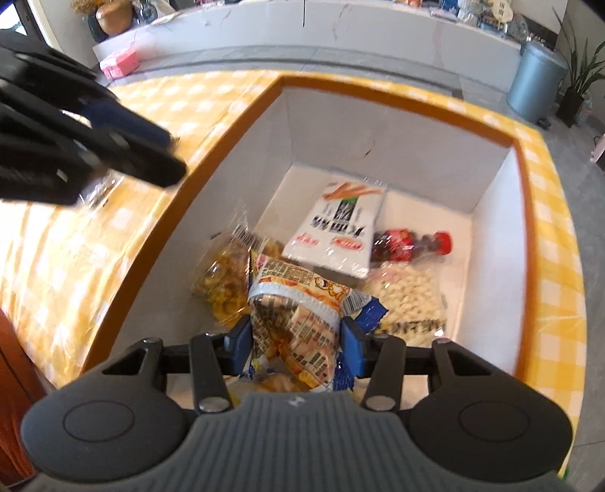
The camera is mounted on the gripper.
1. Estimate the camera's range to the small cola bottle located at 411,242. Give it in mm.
223
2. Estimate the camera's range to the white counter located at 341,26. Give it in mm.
1105
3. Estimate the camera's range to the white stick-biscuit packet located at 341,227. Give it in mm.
222
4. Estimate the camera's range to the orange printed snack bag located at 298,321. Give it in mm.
125
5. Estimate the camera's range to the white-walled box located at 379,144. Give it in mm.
237
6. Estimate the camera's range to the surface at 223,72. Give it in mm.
442
